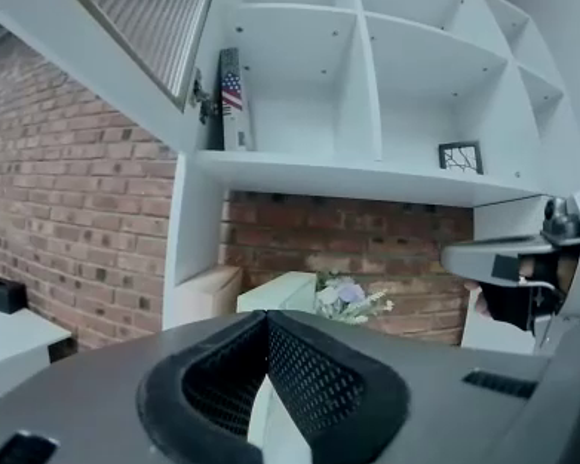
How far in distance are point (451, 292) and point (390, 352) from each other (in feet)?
2.441

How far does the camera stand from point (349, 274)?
0.616 m

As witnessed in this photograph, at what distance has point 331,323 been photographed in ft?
0.341

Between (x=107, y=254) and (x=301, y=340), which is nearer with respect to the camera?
(x=301, y=340)

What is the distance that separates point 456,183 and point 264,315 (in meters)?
0.389

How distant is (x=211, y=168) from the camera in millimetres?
342

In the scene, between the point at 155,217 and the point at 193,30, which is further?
the point at 155,217

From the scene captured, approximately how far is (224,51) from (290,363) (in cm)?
50.2

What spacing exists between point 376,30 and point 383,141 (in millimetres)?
277

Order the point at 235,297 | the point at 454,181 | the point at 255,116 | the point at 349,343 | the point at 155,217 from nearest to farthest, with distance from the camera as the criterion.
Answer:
the point at 349,343 < the point at 454,181 < the point at 235,297 < the point at 255,116 < the point at 155,217

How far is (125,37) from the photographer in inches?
4.63

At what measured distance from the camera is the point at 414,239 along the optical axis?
24.61 inches

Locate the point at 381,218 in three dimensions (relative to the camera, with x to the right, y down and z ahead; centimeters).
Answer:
(26.0, -3.4, 61.8)

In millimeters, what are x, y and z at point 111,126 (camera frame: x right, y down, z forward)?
(-607, -348, 572)

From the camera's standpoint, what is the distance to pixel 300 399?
3.42 inches

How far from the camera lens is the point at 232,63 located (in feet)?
1.150

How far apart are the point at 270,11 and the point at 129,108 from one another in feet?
1.167

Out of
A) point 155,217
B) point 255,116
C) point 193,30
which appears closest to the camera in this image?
point 193,30

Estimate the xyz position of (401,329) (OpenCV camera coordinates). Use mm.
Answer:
(329, 294, 626)

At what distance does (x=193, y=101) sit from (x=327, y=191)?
0.339m

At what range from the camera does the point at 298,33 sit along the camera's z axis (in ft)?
1.177

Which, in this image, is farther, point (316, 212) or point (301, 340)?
point (316, 212)

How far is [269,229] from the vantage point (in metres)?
0.602
